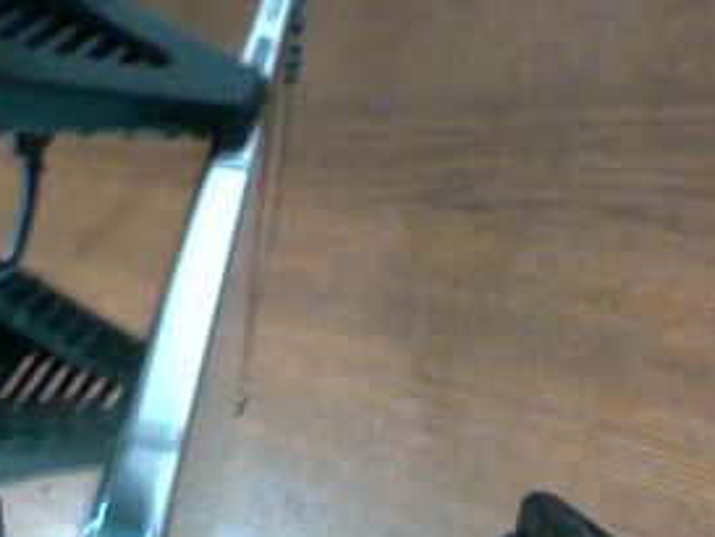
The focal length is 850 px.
How far from the camera would you say the point at column 213, row 17 is (cm)?

42 cm, roughly.

What's the range from the camera to the point at column 391, row 333 (cm)?

Somewhere near 32 cm.

camera to the point at column 642, row 210 distance pls
Report lengths in cm.

Close to 28 cm.

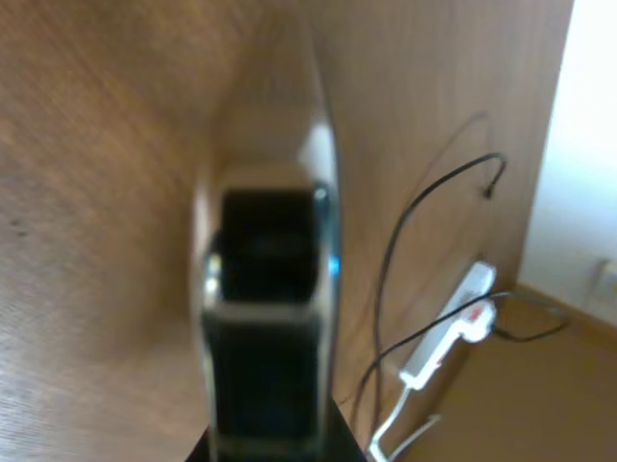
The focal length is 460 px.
How far from the camera would you say the point at column 534, row 111 is (cm)?

58 cm, roughly.

What's the range from the camera to the point at column 549, row 457 (cm)?

Somewhere near 86 cm.

camera to the point at column 386, row 386 distance pls
Report lengths in cm.

Close to 60 cm.

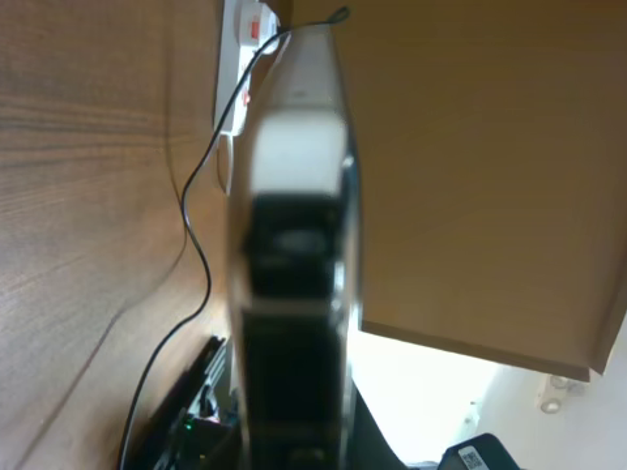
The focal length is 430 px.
How far from the camera would you say the point at column 109, row 381 is (cm)?

37 cm, roughly.

What's the range from the camera to the point at column 384, row 109 (cm)?

Somewhere near 78 cm.

camera to the point at column 417, row 146 distance pls
Report lengths in cm.

Close to 79 cm.

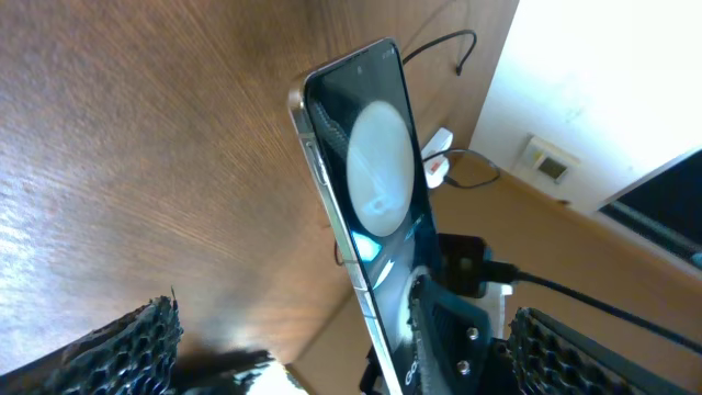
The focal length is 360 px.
How far from the camera would you say the point at column 197, row 83 is (cm)?

20 cm, roughly.

What's the range from the camera to the point at column 461, row 188 (cm)?

Somewhere near 107 cm.

camera to the point at column 482, row 177 distance pls
Report lengths in cm.

Close to 108 cm.

